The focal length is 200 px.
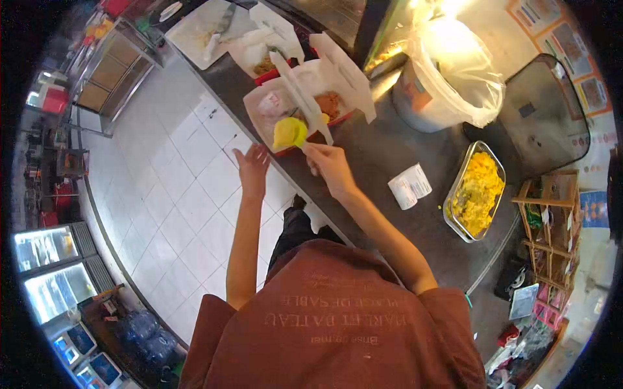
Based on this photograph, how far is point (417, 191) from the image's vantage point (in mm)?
465

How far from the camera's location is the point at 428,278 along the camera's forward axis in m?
0.304

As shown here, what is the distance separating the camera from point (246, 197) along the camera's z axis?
1.201 feet

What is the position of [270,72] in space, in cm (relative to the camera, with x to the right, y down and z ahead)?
(-11.7, -30.4, 42.6)

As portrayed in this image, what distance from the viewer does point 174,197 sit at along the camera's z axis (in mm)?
1106

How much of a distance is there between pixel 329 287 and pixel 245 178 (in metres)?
0.250

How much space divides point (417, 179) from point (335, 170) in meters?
0.256

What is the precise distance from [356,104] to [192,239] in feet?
4.064

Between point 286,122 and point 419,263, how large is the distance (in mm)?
360

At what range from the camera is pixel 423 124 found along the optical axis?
46.0 centimetres

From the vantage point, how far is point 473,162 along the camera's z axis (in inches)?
19.11

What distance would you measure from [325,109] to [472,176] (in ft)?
1.587

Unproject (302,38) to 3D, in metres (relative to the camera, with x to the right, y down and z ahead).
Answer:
(-0.039, -0.417, 0.417)

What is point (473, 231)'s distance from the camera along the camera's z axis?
0.481 meters

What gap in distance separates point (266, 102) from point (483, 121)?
0.507 m

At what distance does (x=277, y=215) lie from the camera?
3.956 feet

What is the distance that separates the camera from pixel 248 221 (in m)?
0.361

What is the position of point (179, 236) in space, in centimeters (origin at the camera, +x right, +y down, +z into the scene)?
(-93.0, 28.8, 109.5)
